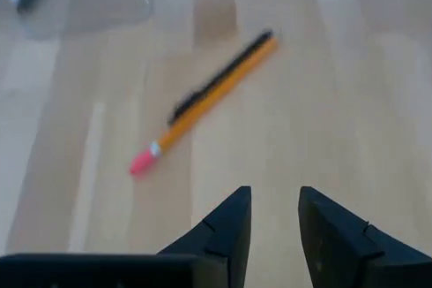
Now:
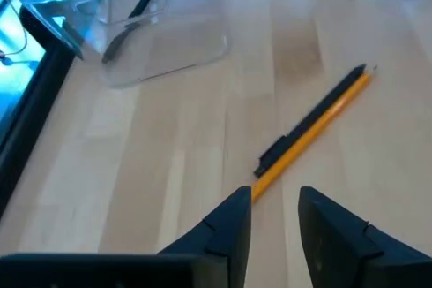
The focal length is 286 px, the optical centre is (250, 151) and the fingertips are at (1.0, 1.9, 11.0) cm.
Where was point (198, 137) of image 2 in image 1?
[118, 92]
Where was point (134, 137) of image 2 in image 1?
[53, 90]
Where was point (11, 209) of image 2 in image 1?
out of view
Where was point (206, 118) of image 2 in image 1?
[126, 75]
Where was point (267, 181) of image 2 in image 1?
[179, 132]
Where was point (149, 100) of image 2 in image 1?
[69, 54]
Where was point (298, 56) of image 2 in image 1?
[217, 17]
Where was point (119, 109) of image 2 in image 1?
[36, 62]
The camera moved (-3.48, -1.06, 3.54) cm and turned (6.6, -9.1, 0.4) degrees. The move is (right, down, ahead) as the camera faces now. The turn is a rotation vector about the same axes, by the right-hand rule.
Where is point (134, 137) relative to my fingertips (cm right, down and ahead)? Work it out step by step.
Same point in image 1: (53, 90)
Lens distortion: small, but the parallax is too slight for a reliable depth
Depth ≈ 26.7 cm
Right of the camera = (x − centre x) × depth ÷ focal length = (134 − 250) × 26.7 ÷ 286 = -10.8 cm
Down from the camera = (y − centre y) × depth ÷ focal length = (137 − 151) × 26.7 ÷ 286 = -1.3 cm
From the fingertips = (right, down, depth) − fingertips = (-10.8, -1.3, 26.7) − (1.0, 1.9, 11.0) = (-11.8, -3.2, 15.7) cm
Would closing now pinch that exact spot? no
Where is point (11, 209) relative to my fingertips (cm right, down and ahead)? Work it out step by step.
Same point in image 1: out of view, so can't triangulate
Depth ≈ 24.8 cm
Right of the camera ≈ -21.0 cm
Down from the camera ≈ 5.2 cm
From the fingertips = (right, down, depth) − fingertips = (-21.0, 5.2, 24.8) − (1.0, 1.9, 11.0) = (-22.0, 3.3, 13.8) cm
Would closing now pinch that exact spot? no
